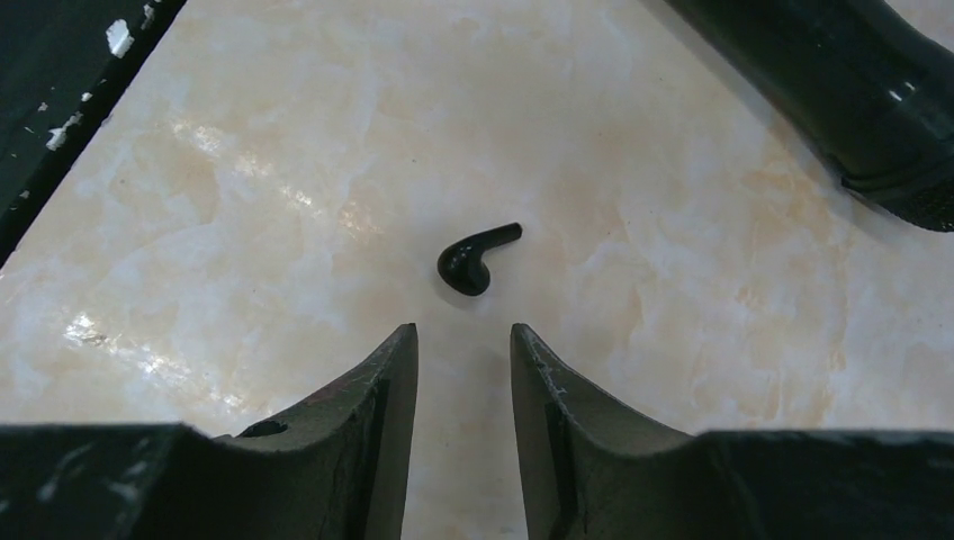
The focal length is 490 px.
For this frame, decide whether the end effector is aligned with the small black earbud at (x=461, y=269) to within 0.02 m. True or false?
True.
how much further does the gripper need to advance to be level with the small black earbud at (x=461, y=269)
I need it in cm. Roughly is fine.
2
